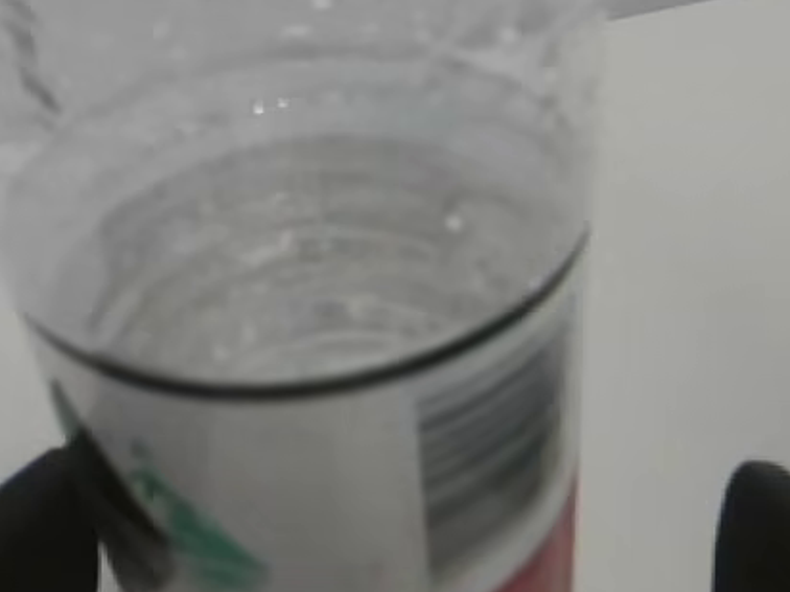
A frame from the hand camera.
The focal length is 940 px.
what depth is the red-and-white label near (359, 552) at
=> 8.6cm
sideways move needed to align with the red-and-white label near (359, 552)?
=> Left: 0.6cm
